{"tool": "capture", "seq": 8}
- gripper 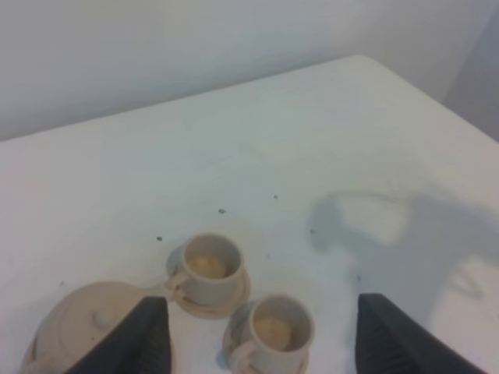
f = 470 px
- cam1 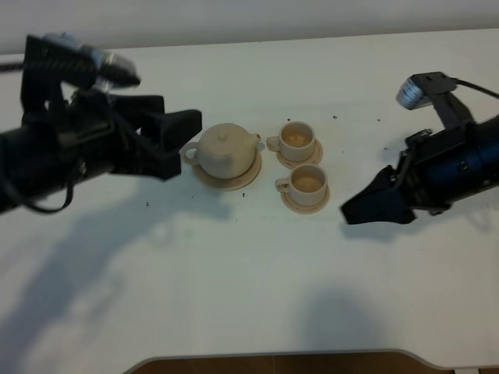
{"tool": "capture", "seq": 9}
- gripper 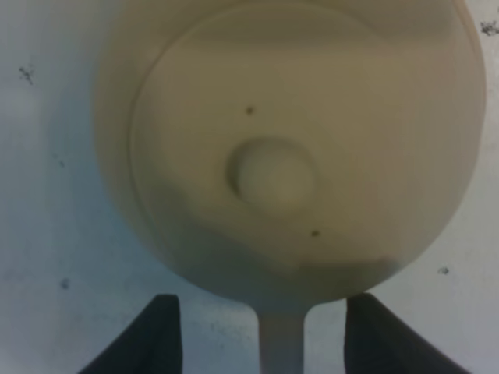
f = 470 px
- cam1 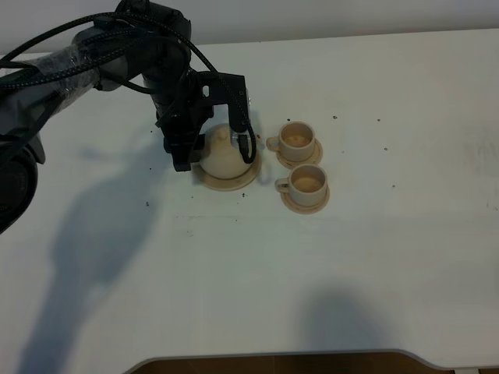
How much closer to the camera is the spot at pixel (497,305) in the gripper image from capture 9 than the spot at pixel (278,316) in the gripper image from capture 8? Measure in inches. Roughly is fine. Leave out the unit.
10

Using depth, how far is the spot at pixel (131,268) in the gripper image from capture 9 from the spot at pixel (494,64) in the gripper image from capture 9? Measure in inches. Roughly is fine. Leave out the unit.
6

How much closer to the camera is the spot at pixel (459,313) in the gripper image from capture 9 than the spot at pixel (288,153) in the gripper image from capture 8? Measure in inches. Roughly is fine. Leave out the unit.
16

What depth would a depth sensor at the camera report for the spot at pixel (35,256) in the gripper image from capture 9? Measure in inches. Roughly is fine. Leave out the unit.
7

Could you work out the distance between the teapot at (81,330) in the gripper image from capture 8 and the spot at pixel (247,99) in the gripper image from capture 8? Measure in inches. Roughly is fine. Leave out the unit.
16

